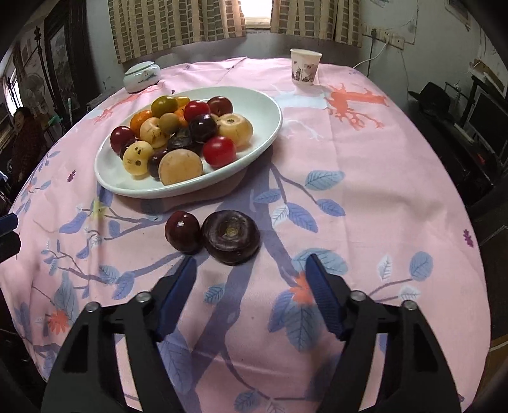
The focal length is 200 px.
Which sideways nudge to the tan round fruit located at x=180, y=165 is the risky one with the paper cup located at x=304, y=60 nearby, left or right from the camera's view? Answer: right
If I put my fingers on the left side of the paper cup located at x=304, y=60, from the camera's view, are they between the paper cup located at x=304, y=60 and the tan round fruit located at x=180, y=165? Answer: yes
